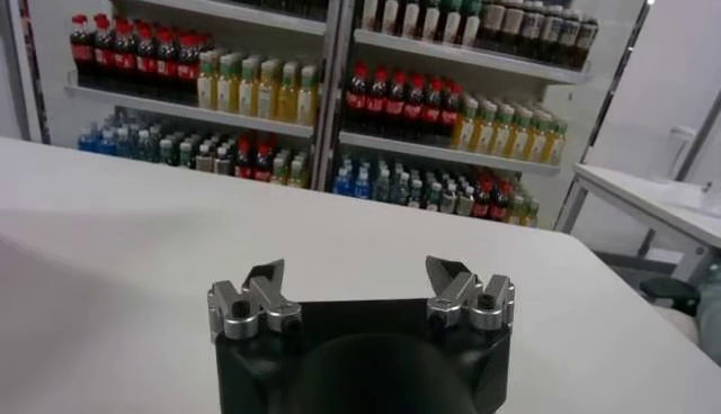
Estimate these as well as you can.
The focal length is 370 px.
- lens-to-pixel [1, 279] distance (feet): 1.1
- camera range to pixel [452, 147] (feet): 4.7
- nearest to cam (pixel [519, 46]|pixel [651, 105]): pixel [519, 46]
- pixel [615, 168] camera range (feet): 6.7
